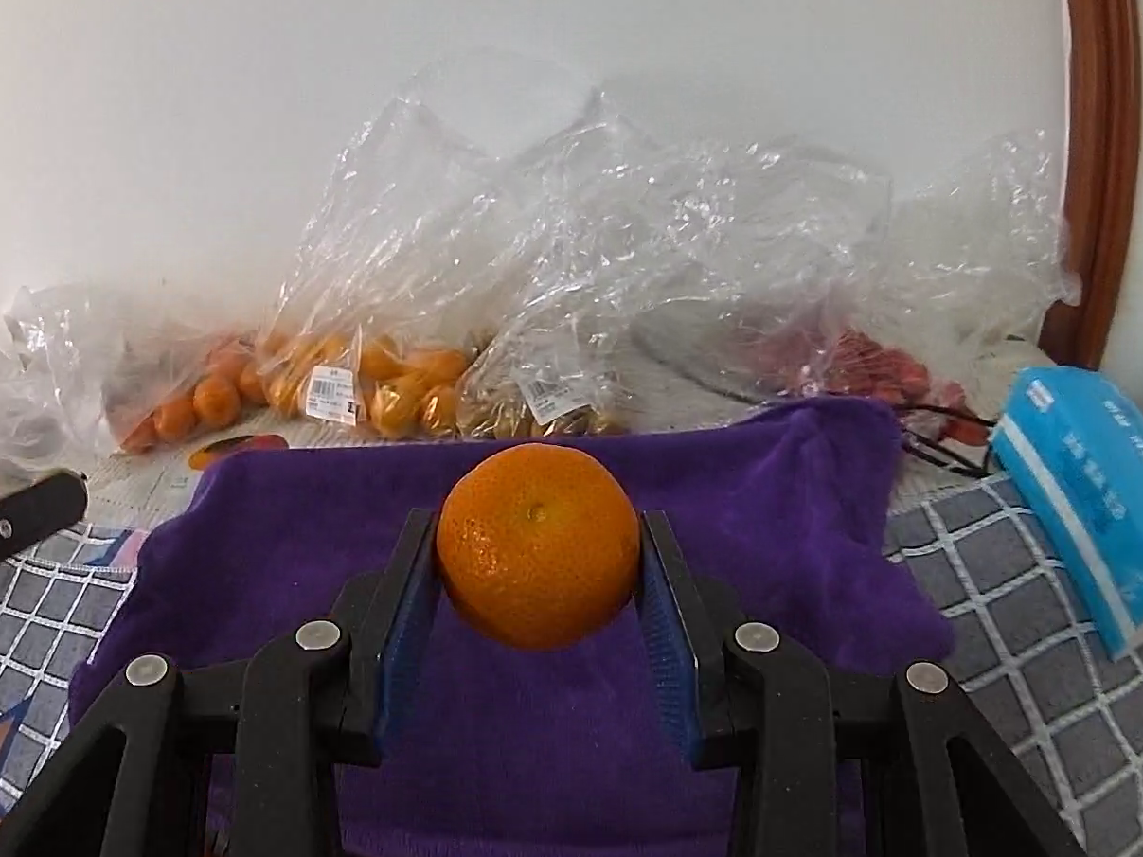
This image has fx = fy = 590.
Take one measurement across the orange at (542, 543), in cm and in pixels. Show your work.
True size ≈ 3.8 cm
Edges: (454, 602), (622, 490)
Size in pixels = √((622 − 454)² + (602 − 490)²) = 202 px
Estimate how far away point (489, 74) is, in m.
0.370
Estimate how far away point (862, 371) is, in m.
0.315
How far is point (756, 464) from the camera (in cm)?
27.7
